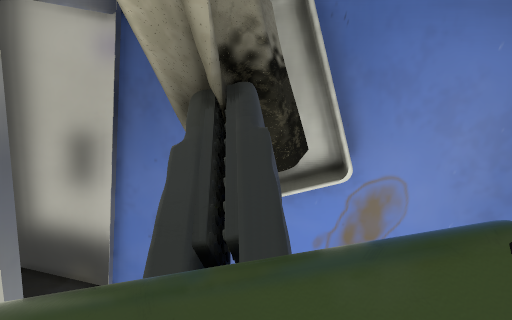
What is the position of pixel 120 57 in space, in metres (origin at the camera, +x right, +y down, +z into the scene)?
(-0.082, -0.062, 0.193)

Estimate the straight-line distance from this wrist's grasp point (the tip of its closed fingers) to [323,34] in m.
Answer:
0.07

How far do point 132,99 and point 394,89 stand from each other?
15.8cm

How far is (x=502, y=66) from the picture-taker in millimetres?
173

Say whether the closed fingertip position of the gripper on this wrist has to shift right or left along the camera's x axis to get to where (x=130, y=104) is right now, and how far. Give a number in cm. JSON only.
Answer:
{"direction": "left", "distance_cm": 6.7}

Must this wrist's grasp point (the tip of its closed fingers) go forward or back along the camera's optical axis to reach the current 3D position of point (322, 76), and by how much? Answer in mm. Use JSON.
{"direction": "forward", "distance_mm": 37}

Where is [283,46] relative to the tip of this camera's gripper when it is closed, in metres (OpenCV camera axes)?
(0.028, -0.031, 0.036)

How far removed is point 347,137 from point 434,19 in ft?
0.25

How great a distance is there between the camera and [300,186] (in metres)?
0.19

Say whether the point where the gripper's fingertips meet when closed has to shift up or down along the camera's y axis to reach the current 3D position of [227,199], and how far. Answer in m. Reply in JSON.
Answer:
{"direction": "down", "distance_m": 0.042}

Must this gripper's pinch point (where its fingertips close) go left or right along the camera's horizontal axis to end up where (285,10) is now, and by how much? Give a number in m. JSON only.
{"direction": "right", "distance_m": 0.028}

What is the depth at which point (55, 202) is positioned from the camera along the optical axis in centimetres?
22.6

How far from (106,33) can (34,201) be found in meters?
0.13

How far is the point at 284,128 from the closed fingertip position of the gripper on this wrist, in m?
0.03

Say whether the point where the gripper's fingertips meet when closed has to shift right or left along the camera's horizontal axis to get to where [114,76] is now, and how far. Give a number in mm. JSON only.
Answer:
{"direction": "left", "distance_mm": 73}

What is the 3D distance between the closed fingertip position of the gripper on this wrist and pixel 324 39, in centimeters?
7.1

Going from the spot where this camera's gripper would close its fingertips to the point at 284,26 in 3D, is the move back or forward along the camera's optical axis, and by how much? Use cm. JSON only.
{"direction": "forward", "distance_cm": 3.3}

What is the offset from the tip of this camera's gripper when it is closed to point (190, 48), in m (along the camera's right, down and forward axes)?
(-0.011, -0.008, -0.028)

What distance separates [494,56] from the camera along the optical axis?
0.17 meters

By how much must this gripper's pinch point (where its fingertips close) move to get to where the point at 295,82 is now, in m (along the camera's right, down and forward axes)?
(0.035, -0.013, 0.042)
